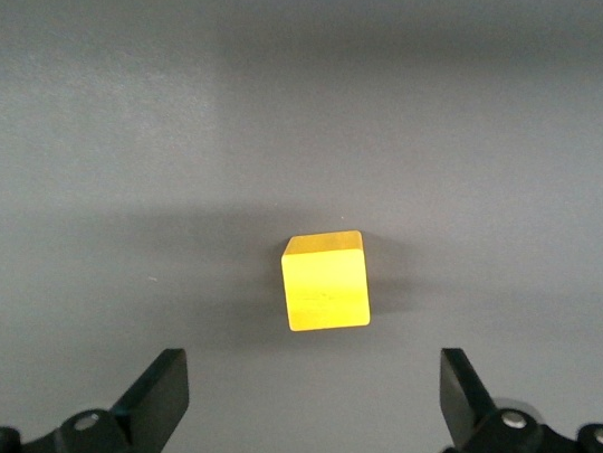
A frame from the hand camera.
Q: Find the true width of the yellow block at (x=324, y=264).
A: 4.7 cm
